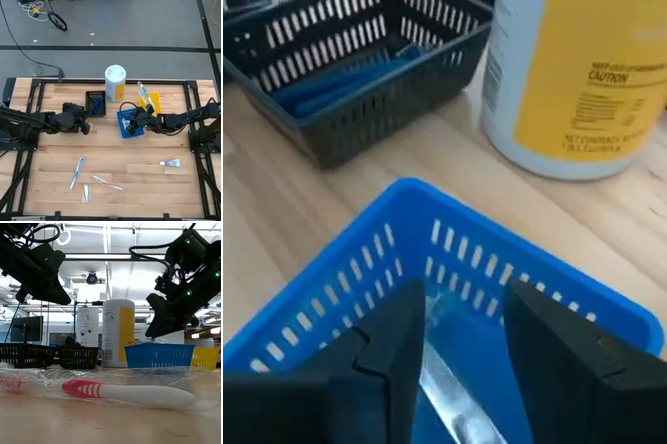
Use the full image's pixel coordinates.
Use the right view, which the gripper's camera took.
[request] Should the hand be moved left or right to match up with the blue slotted plastic basket at [412, 201]?
[reply] Left.
[request] How much more forward travel do the fingers need to be level with the pale shiny packet at [450, 395]?
[reply] 3cm.
[request] The gripper should point straight at the pale shiny packet at [450, 395]. How far must it move in each in-plane direction?
[reply] 0cm to the left, 6cm down.
[request] How far to go forward till I'm level with the blue slotted plastic basket at [412, 201]?
[reply] 6cm.
